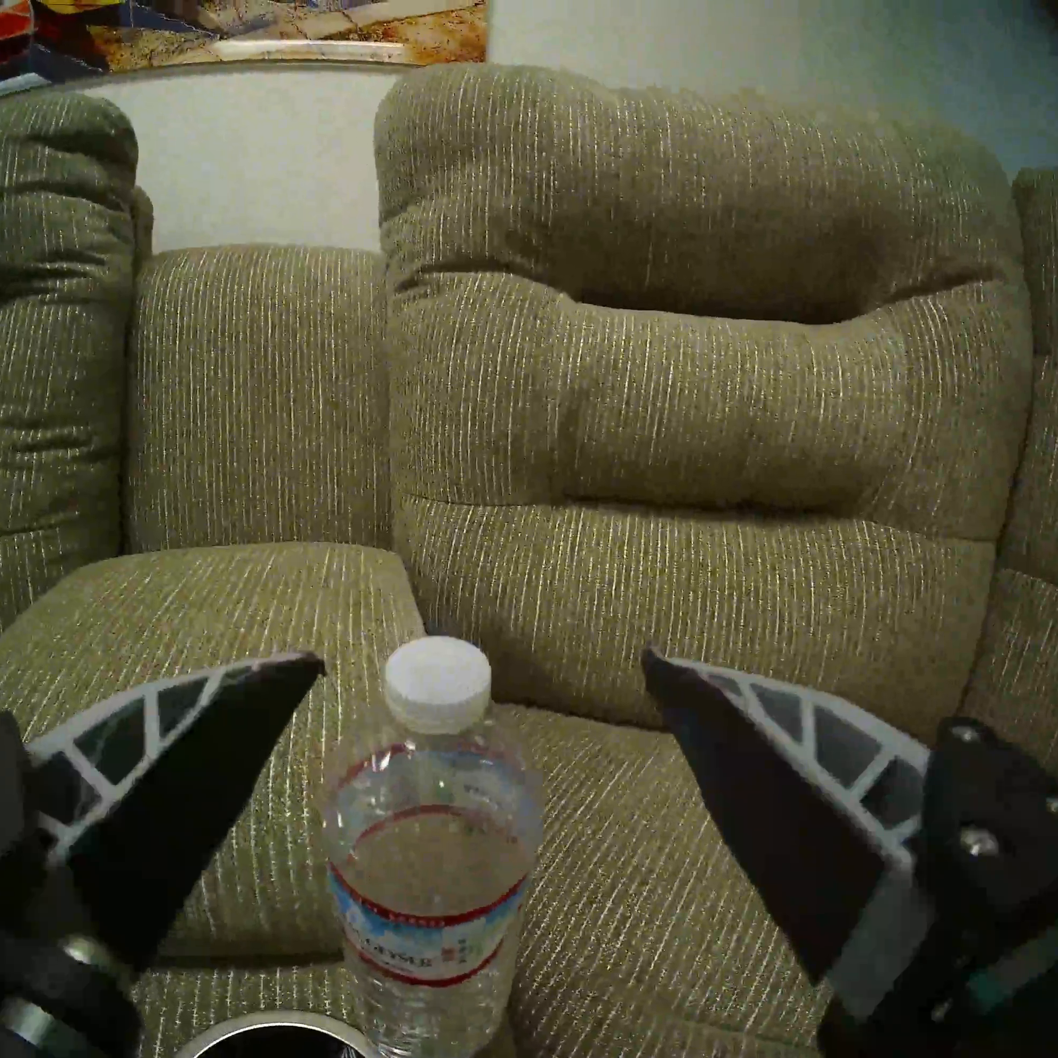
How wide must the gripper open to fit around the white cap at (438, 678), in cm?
2.6 centimeters
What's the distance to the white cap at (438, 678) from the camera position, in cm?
12.7 centimeters
